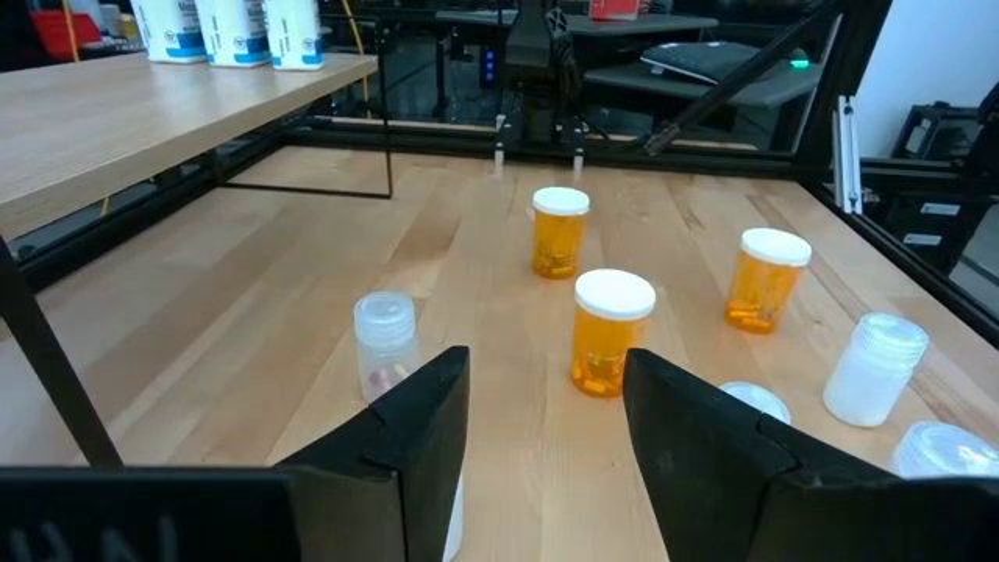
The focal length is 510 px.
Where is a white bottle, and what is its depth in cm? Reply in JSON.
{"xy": [234, 28], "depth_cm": 39.6}
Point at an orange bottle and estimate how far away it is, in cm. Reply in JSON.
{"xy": [775, 255], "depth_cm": 34.1}
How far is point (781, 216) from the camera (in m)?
0.58
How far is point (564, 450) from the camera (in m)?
0.27
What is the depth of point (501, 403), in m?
0.30
